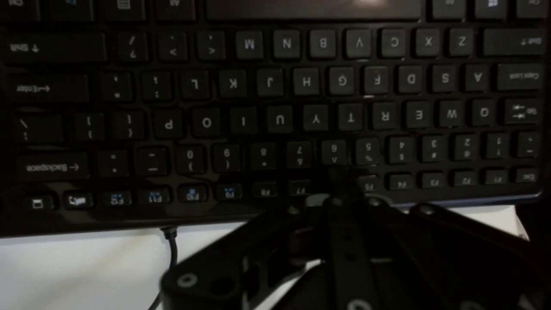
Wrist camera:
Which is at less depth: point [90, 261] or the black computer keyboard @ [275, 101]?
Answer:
the black computer keyboard @ [275, 101]
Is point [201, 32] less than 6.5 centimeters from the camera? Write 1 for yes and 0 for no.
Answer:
0
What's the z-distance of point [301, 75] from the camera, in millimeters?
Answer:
162 millimeters
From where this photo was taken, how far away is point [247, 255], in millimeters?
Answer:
96 millimeters
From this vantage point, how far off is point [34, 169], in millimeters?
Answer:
156 millimeters
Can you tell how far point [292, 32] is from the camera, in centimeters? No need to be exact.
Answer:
16 centimeters
